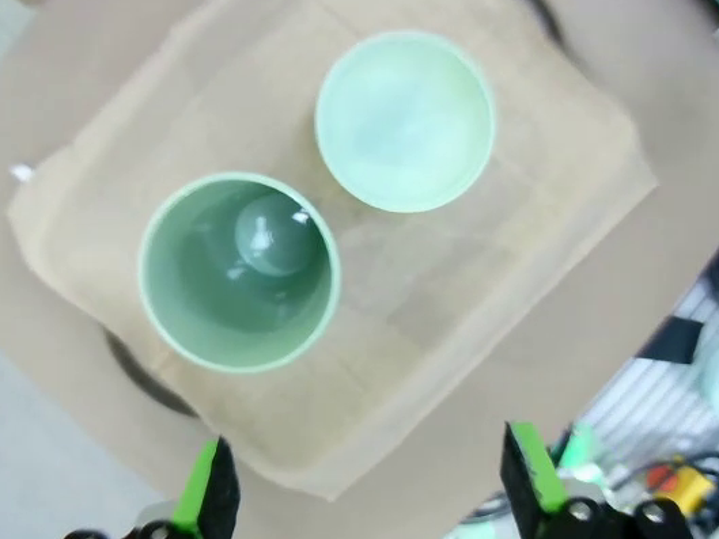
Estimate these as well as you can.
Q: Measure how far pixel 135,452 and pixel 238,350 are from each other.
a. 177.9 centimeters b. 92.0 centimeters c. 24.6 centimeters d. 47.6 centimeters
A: c. 24.6 centimeters
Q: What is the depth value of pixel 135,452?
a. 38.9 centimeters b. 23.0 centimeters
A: a. 38.9 centimeters
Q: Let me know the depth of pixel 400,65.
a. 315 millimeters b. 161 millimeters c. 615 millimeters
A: a. 315 millimeters
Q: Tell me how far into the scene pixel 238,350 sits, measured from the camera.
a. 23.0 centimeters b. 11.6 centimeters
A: a. 23.0 centimeters
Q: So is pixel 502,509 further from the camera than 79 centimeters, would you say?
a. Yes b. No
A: b. No
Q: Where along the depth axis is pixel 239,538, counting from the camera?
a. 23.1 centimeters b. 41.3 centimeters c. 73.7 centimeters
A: b. 41.3 centimeters
